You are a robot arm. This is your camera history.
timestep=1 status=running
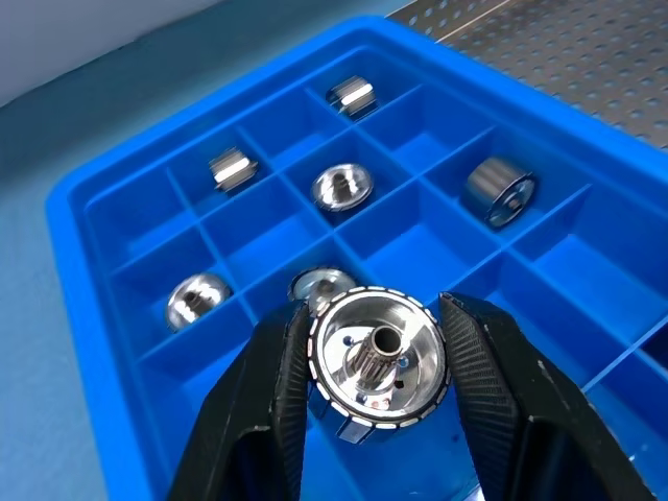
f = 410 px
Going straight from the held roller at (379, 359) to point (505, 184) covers 13 centimeters.
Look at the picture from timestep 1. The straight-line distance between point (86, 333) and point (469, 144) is 20 centimeters.
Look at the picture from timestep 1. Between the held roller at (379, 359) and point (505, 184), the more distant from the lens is point (505, 184).
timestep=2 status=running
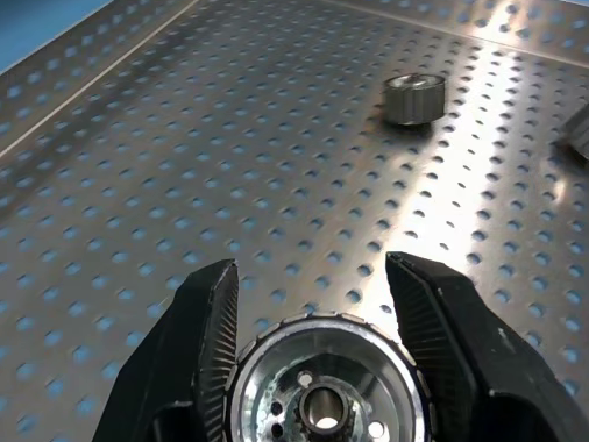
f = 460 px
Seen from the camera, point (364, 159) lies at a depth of 26 centimeters.
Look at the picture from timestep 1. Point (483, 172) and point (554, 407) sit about 15 centimeters from each other.
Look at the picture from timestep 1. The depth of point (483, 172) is 20 centimeters.
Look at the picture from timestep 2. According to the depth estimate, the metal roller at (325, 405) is 8 centimeters from the camera.
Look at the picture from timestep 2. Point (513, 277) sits 22 centimeters from the camera.
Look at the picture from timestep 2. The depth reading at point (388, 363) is 8 centimeters.
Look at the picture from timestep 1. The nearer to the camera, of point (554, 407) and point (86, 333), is point (554, 407).
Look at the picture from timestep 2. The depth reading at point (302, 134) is 28 centimeters.
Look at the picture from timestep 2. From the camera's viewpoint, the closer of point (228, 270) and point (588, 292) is point (228, 270).
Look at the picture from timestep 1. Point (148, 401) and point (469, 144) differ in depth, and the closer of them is point (148, 401).
